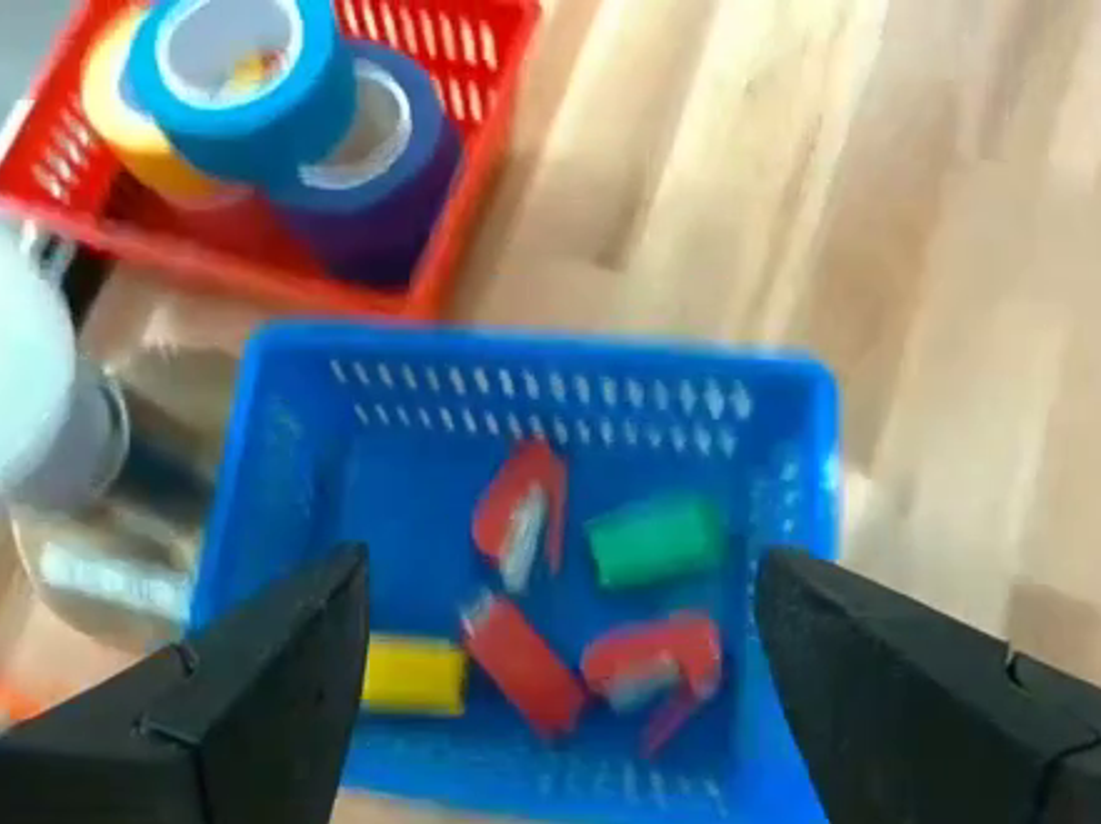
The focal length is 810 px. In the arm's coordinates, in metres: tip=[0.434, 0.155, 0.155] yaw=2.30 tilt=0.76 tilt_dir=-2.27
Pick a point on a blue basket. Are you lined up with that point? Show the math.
Blue basket: at (550, 395)
Going straight down, the gripper lands at: (596, 700)
Offset right in the picture ≈ -0.008 m
Offset up in the picture ≈ 0.078 m
Picture right, in the arm's axes = (cos(yaw), sin(yaw)) = (cos(2.30), sin(2.30)) = (-0.666, 0.746)
Picture up, in the arm's axes = (-sin(yaw), cos(yaw)) = (-0.746, -0.666)
Move = offset right · picture right + offset up · picture up = -0.008 · (-0.666, 0.746) + 0.078 · (-0.746, -0.666) = (-0.053, -0.058) m
Goal = tip + move = (0.434, 0.155) + (-0.053, -0.058) = (0.381, 0.097) m
Length of the move = √((-0.053)² + (-0.058)²) = 0.079 m
Lined up (within 0.02 m)? 0.079 ≥ 0.02, so no
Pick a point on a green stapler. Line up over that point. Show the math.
Green stapler: at (655, 540)
Going straight down, the gripper lands at: (596, 700)
Offset right in the picture ≈ 0.019 m
Offset up in the picture ≈ 0.042 m
Picture right, in the arm's axes = (cos(yaw), sin(yaw)) = (cos(2.30), sin(2.30)) = (-0.666, 0.746)
Picture up, in the arm's axes = (-sin(yaw), cos(yaw)) = (-0.746, -0.666)
Move = offset right · picture right + offset up · picture up = 0.019 · (-0.666, 0.746) + 0.042 · (-0.746, -0.666) = (-0.044, -0.014) m
Goal = tip + move = (0.434, 0.155) + (-0.044, -0.014) = (0.390, 0.141) m
Length of the move = √((-0.044)² + (-0.014)²) = 0.046 m
Lined up to begin with (within 0.02 m)? 0.046 ≥ 0.02, so no
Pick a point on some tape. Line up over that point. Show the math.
Tape: at (233, 61)
Going straight down, the gripper lands at: (596, 700)
Offset right in the picture ≈ -0.093 m
Offset up in the picture ≈ 0.170 m
Picture right, in the arm's axes = (cos(yaw), sin(yaw)) = (cos(2.30), sin(2.30)) = (-0.666, 0.746)
Picture up, in the arm's axes = (-sin(yaw), cos(yaw)) = (-0.746, -0.666)
Move = offset right · picture right + offset up · picture up = -0.093 · (-0.666, 0.746) + 0.170 · (-0.746, -0.666) = (-0.065, -0.183) m
Goal = tip + move = (0.434, 0.155) + (-0.065, -0.183) = (0.369, -0.028) m
Length of the move = √((-0.065)² + (-0.183)²) = 0.194 m
Lined up to begin with (within 0.02 m)? 0.194 ≥ 0.02, so no
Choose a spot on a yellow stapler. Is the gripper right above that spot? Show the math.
Yellow stapler: at (410, 672)
Going straight down, the gripper lands at: (596, 700)
Offset right in the picture ≈ -0.050 m
Offset up in the picture ≈ 0.007 m
Picture right, in the arm's axes = (cos(yaw), sin(yaw)) = (cos(2.30), sin(2.30)) = (-0.666, 0.746)
Picture up, in the arm's axes = (-sin(yaw), cos(yaw)) = (-0.746, -0.666)
Move = offset right · picture right + offset up · picture up = -0.050 · (-0.666, 0.746) + 0.007 · (-0.746, -0.666) = (0.028, -0.042) m
Goal = tip + move = (0.434, 0.155) + (0.028, -0.042) = (0.462, 0.113) m
Length of the move = √(0.028² + (-0.042)²) = 0.050 m
Lined up (within 0.02 m)? 0.050 ≥ 0.02, so no
